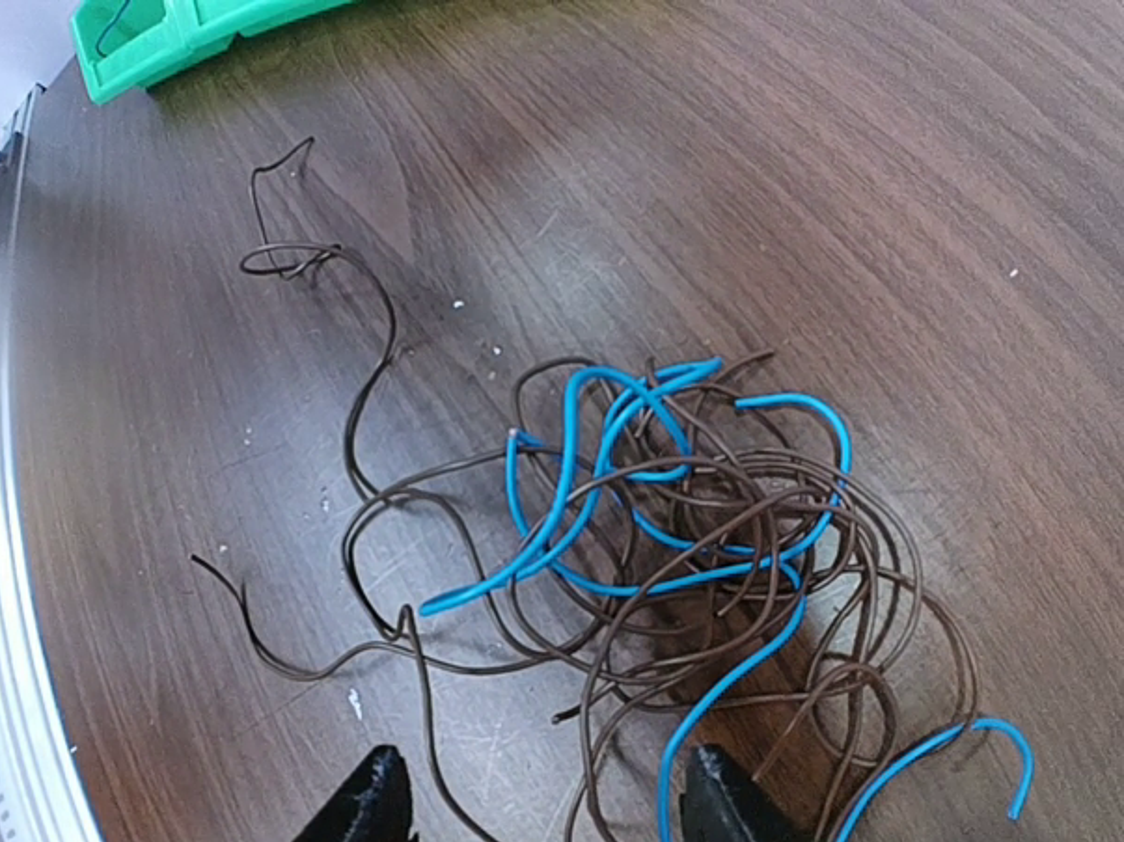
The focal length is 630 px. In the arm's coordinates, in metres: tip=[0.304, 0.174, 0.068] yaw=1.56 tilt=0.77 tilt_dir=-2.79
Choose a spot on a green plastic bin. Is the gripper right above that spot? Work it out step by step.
Green plastic bin: at (157, 38)
Where the gripper would land: (625, 726)
Offset right in the picture ~ -0.232 m
Offset up in the picture ~ 0.333 m
Picture right, in the arm's axes = (cos(yaw), sin(yaw)) = (cos(1.56), sin(1.56)) = (0.011, 1.000)
Picture up, in the arm's axes = (-sin(yaw), cos(yaw)) = (-1.000, 0.011)
Move = offset right * picture right + offset up * picture up = -0.232 * (0.011, 1.000) + 0.333 * (-1.000, 0.011) = (-0.336, -0.228) m
Goal = tip + move = (0.304, 0.174) + (-0.336, -0.228) = (-0.032, -0.054) m
Distance to move = sqrt((-0.336)**2 + (-0.228)**2) = 0.406 m
Lined up (within 0.02 m)? 0.406 >= 0.02, so no
